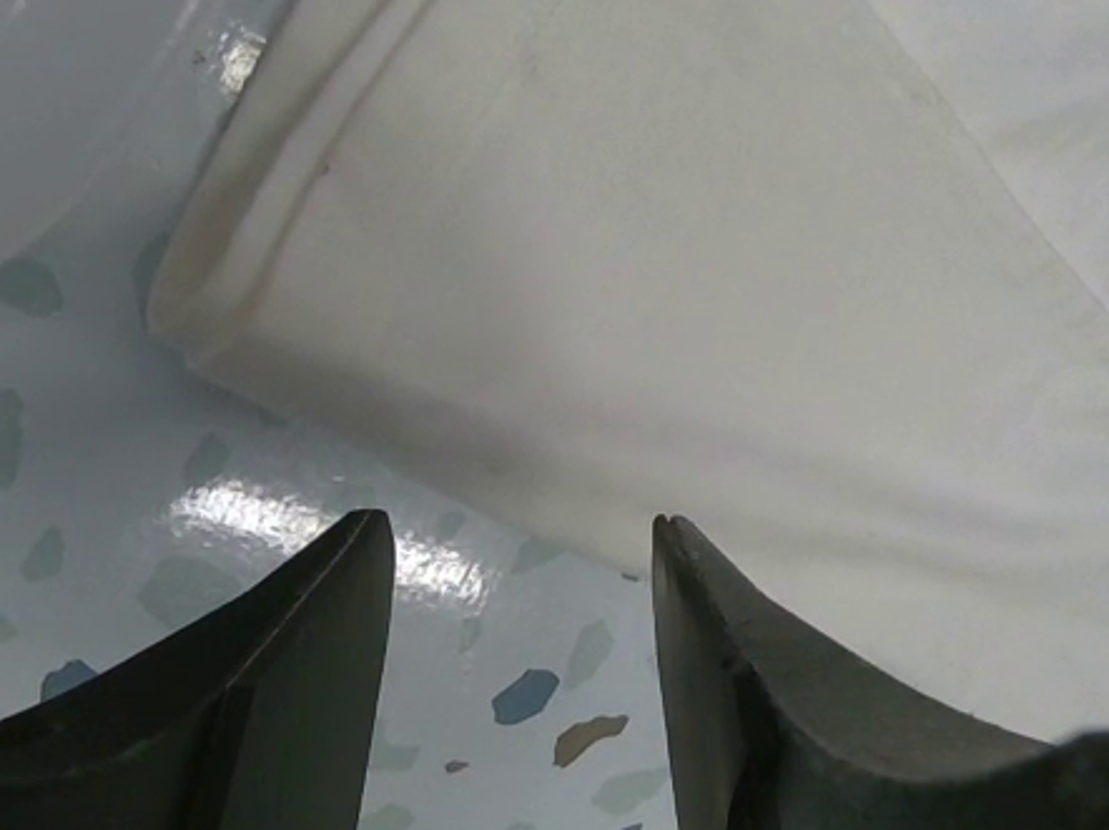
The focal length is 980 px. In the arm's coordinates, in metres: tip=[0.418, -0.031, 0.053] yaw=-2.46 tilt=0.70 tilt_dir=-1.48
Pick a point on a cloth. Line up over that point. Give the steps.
Cloth: at (588, 204)
Spot straight below the gripper: (432, 441)
Error right in the image ≈ 0.032 m
Error up in the image ≈ 0.042 m
Image right, in the arm's axes = (cos(yaw), sin(yaw)) = (cos(-2.46), sin(-2.46)) = (-0.777, -0.630)
Image up, in the arm's axes = (-sin(yaw), cos(yaw)) = (0.630, -0.777)
Move = error right × image right + error up × image up = 0.032 × (-0.777, -0.630) + 0.042 × (0.630, -0.777) = (0.002, -0.053) m
Target = tip + move = (0.418, -0.031) + (0.002, -0.053) = (0.420, -0.084) m
Distance to move = √(0.002² + (-0.053)²) = 0.053 m
Lined up before the move (within 0.02 m)? 0.053 ≥ 0.02, so no
